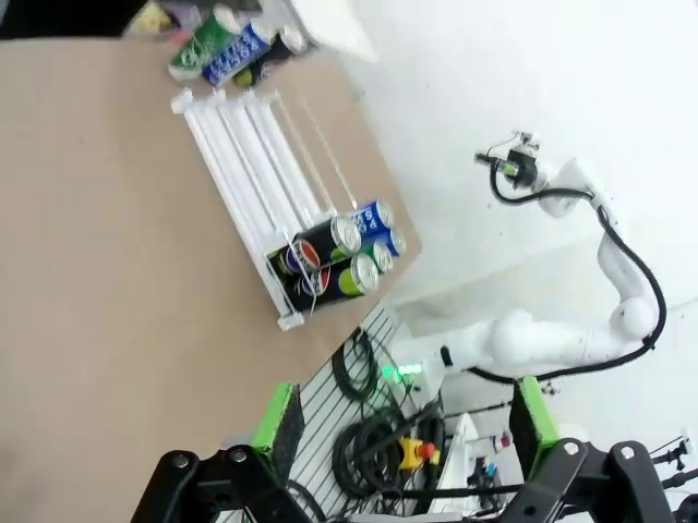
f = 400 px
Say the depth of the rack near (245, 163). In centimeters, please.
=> Maybe 60.6 centimeters.
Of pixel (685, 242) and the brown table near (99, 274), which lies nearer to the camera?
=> The brown table near (99, 274).
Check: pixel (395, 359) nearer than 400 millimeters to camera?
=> no
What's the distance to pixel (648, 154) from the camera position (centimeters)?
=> Around 148.7 centimeters.
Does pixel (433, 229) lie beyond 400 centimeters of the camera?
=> no
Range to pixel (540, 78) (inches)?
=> Close to 63.9 inches.
